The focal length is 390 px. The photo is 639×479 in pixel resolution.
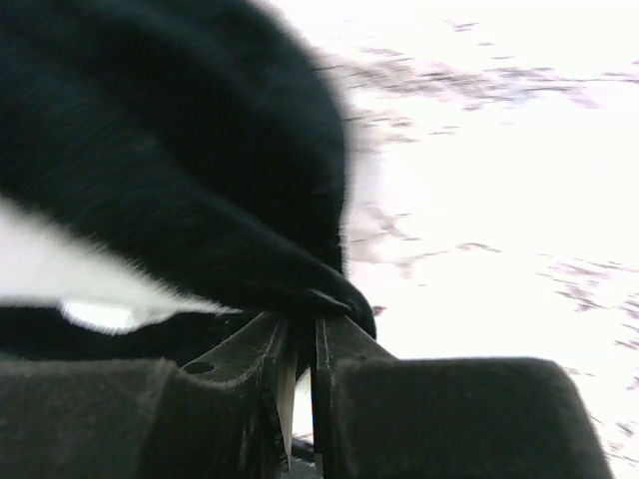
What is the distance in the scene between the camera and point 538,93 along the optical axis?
0.495 feet

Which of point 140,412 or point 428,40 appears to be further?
point 428,40

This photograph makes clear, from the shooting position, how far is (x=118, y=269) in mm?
128

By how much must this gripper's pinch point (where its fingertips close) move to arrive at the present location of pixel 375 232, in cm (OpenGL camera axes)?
(3.2, 2.5, -4.4)

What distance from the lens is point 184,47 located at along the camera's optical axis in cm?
14.2

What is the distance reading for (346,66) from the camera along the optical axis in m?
0.16

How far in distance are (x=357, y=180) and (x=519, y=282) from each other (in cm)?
9.7

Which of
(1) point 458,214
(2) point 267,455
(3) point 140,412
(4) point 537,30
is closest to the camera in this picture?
(3) point 140,412

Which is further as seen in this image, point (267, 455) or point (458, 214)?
point (458, 214)

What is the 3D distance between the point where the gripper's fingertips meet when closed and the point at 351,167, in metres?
0.06

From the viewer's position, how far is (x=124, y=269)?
5.05 inches

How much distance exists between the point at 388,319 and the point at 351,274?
3.6 centimetres

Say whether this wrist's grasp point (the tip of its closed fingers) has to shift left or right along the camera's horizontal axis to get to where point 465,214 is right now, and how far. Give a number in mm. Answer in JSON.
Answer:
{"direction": "right", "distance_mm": 72}

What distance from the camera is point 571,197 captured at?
0.17m

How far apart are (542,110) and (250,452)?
160mm

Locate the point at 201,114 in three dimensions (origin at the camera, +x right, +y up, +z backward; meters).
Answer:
(-0.047, 0.049, -0.150)

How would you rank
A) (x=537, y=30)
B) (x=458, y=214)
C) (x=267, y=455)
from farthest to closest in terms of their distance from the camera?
(x=458, y=214)
(x=537, y=30)
(x=267, y=455)

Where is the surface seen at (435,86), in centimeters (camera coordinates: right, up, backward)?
(4.5, 6.2, -15.5)

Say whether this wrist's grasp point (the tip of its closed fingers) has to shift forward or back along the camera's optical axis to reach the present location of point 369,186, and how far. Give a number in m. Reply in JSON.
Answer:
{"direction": "forward", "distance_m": 0.032}

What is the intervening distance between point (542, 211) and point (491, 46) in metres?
0.07

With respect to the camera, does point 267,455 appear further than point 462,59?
No

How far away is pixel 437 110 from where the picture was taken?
0.16m

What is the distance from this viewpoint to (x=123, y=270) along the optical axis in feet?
0.42

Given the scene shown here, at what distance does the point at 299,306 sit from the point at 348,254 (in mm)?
91

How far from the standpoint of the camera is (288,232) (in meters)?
0.16

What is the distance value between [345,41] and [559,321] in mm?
174

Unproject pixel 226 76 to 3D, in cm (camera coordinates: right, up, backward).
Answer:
(-3.7, 6.3, -14.8)
